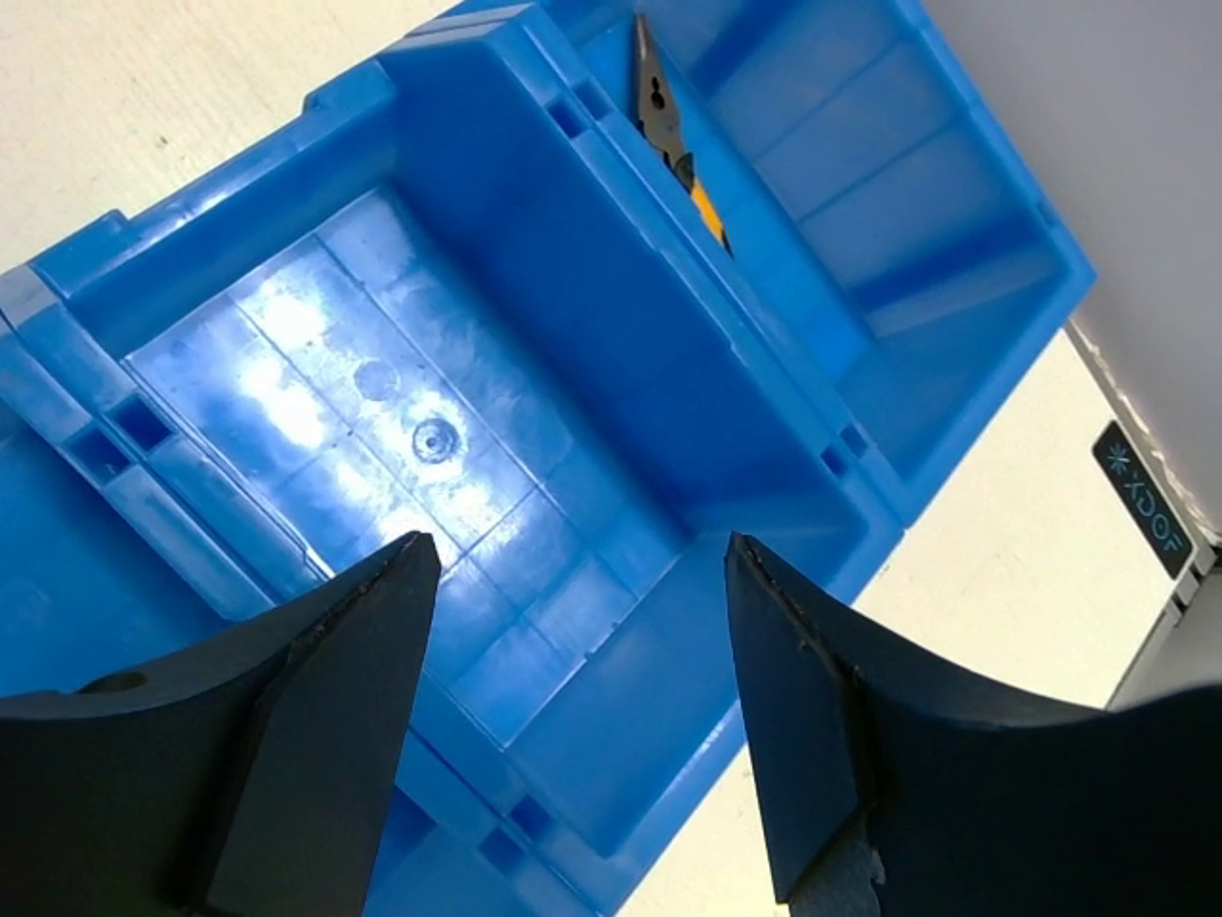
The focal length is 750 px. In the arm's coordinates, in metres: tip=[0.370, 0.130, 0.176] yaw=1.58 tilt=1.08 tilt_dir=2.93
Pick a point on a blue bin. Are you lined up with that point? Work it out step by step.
Blue bin: pixel (447, 310)
Going straight down, the gripper lands at: (436, 566)
Gap right in the picture ≈ -0.001 m
Gap up in the picture ≈ 0.105 m
Picture right, in the arm's axes = (cos(yaw), sin(yaw)) = (cos(1.58), sin(1.58)) = (-0.009, 1.000)
Picture up, in the arm's axes = (-sin(yaw), cos(yaw)) = (-1.000, -0.009)
Move = gap right × picture right + gap up × picture up = -0.001 × (-0.009, 1.000) + 0.105 × (-1.000, -0.009) = (-0.105, -0.002) m
Target = tip + move = (0.370, 0.130) + (-0.105, -0.002) = (0.265, 0.128) m
Length of the move = √((-0.105)² + (-0.002)²) = 0.105 m
Lined up (within 0.02 m)? 0.105 ≥ 0.02, so no
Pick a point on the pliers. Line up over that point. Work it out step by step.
Pliers: pixel (655, 100)
Going straight down, the gripper lands at: (436, 566)
Gap right in the picture ≈ 0.090 m
Gap up in the picture ≈ 0.219 m
Picture right, in the arm's axes = (cos(yaw), sin(yaw)) = (cos(1.58), sin(1.58)) = (-0.009, 1.000)
Picture up, in the arm's axes = (-sin(yaw), cos(yaw)) = (-1.000, -0.009)
Move = gap right × picture right + gap up × picture up = 0.090 × (-0.009, 1.000) + 0.219 × (-1.000, -0.009) = (-0.220, 0.088) m
Target = tip + move = (0.370, 0.130) + (-0.220, 0.088) = (0.150, 0.218) m
Length of the move = √((-0.220)² + 0.088²) = 0.237 m
Lined up to begin with (within 0.02 m)? 0.237 ≥ 0.02, so no
